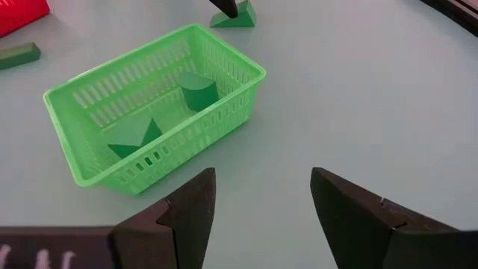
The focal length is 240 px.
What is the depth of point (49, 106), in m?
0.180
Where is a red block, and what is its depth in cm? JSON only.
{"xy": [22, 16], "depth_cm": 36.7}
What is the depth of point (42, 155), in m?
0.230
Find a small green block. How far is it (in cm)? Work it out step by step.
Location: (135, 131)
Edge pixels: (110, 147), (154, 120)
Apparent size = sqrt((154 - 110)^2 + (147 - 120)^2) = 52 px
Actual size: about 4.0 cm
Distance = focal length * actual size / apparent size = 240 * 4.0 / 52 = 18.5 cm
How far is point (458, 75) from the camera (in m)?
0.247
